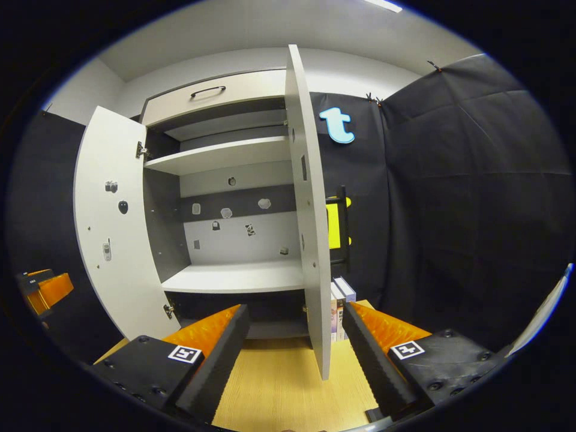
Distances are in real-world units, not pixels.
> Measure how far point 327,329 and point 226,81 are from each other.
Roughly 83.8cm in a straight line.
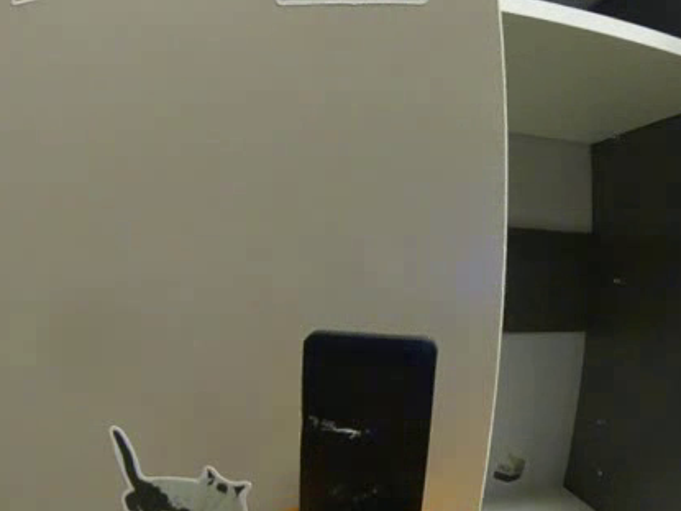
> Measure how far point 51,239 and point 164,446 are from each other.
Roughly 10.0cm in a straight line.
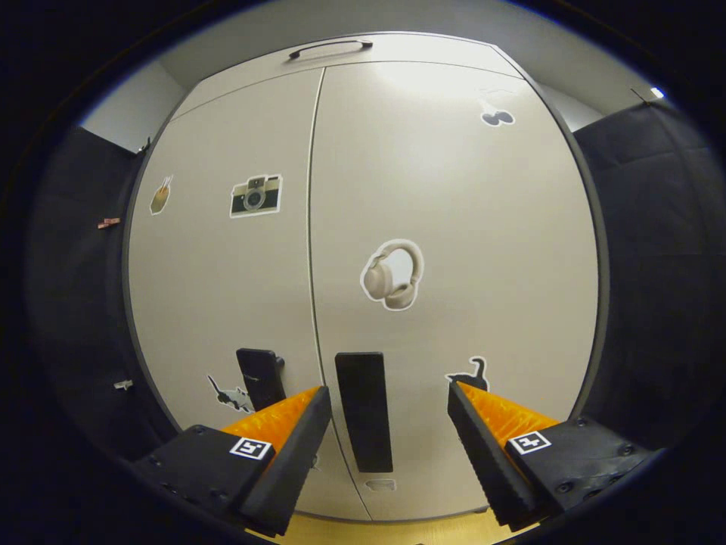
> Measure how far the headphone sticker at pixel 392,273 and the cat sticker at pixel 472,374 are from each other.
Roughly 10.9cm in a straight line.
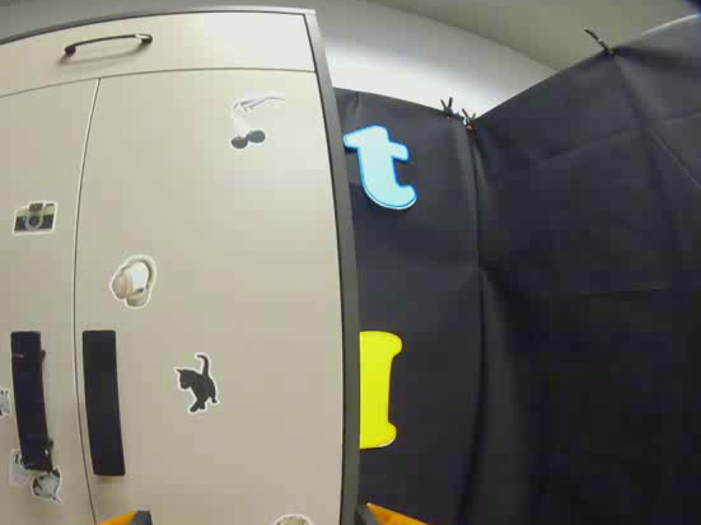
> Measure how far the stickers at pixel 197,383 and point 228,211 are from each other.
Roughly 18.0cm in a straight line.
